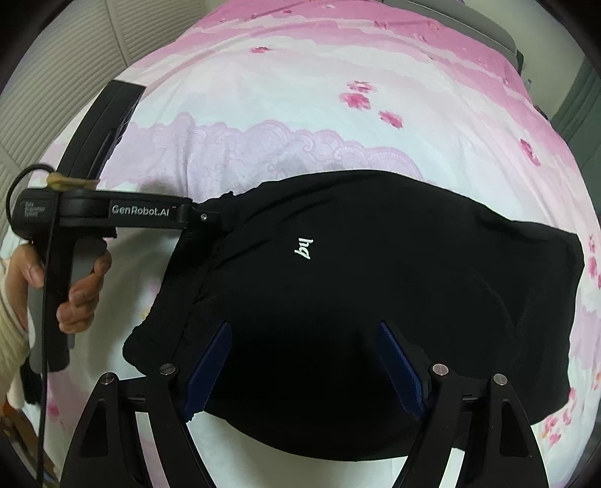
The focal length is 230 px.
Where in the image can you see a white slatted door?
(56, 75)

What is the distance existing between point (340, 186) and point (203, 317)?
14.6cm

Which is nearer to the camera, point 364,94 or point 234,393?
point 234,393

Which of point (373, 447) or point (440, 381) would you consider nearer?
point (440, 381)

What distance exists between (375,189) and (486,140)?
0.879 feet

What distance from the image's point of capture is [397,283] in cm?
17.2

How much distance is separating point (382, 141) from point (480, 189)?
13.5 cm

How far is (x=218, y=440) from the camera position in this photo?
0.141 metres

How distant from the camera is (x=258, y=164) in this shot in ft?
0.709

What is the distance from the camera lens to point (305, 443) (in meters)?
0.125

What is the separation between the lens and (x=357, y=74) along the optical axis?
28.1 centimetres

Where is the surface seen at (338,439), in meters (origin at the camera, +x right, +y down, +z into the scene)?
(0.025, 0.128, 0.126)

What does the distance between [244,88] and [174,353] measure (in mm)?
342

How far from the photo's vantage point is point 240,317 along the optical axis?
153mm

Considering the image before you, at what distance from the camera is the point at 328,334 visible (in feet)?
0.495

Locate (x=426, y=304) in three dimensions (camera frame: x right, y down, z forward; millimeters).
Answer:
(101, 38, 170)

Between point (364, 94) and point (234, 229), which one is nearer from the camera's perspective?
point (234, 229)

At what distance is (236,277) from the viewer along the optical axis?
16.2 cm
